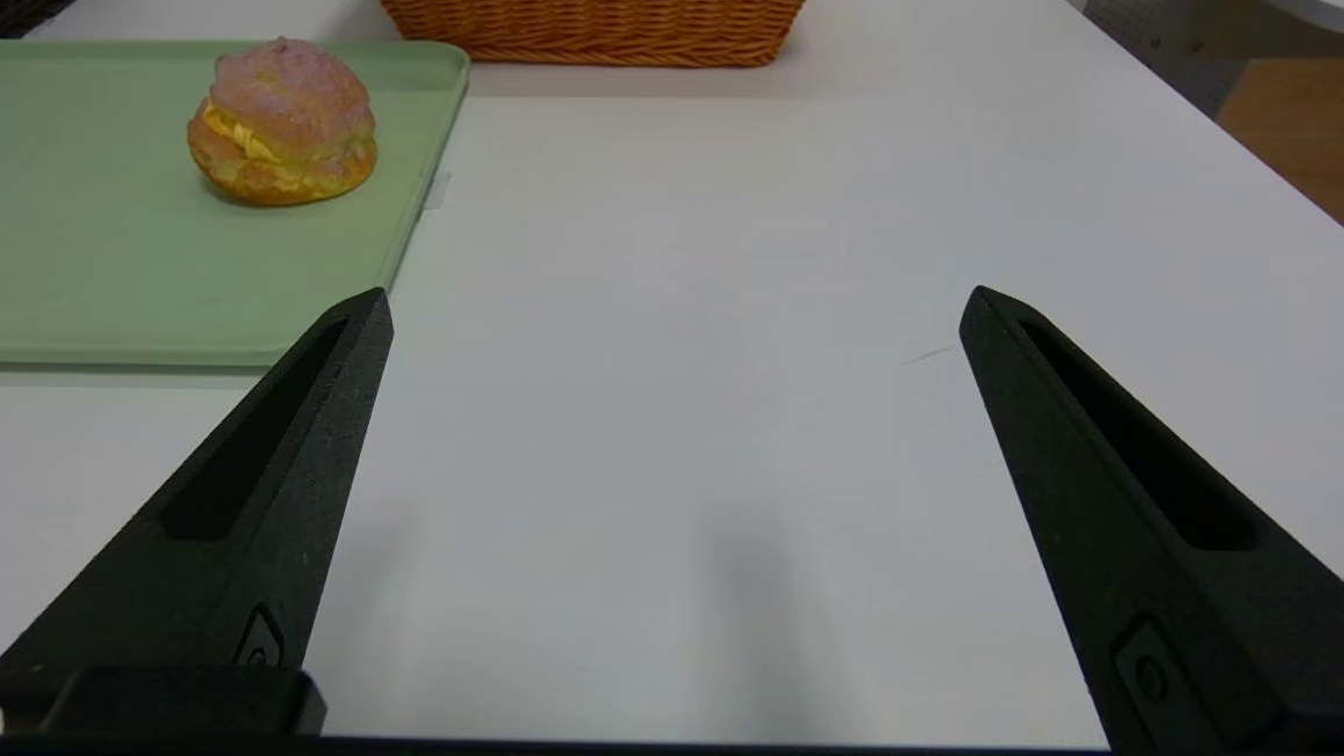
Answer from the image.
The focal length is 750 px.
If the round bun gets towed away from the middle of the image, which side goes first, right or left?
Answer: left
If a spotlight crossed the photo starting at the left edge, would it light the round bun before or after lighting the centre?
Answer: before
